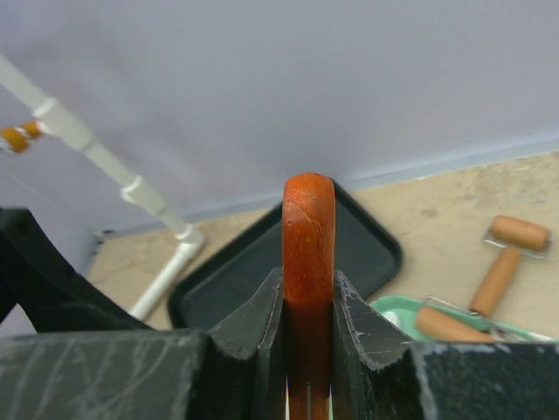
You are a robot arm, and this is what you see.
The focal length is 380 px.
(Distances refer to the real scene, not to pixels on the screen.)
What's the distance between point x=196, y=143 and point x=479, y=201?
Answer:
~44.8 centimeters.
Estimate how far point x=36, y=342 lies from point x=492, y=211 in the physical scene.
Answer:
~53.8 centimeters.
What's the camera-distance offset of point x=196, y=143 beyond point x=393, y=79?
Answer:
~15.8 centimeters.
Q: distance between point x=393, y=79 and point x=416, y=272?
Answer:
~25.5 centimeters.
